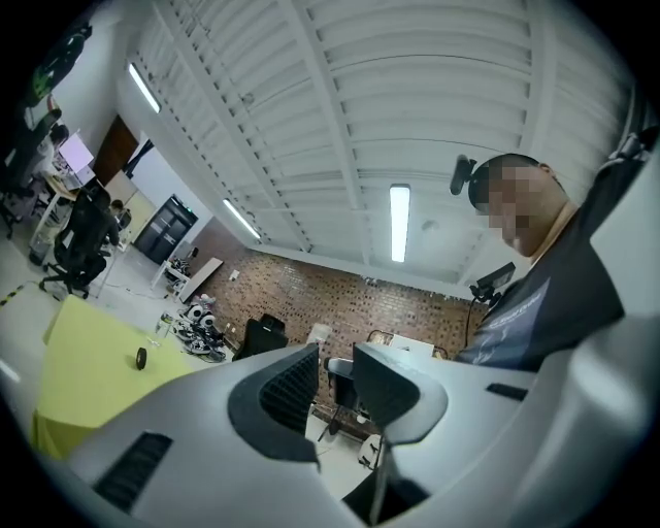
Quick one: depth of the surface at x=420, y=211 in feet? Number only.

5.9

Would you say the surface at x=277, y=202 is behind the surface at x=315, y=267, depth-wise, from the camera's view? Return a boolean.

False

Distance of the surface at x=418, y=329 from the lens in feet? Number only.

7.0

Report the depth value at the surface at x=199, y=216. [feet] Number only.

21.7

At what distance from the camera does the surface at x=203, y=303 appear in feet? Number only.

11.2

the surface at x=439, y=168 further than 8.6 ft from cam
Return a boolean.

False

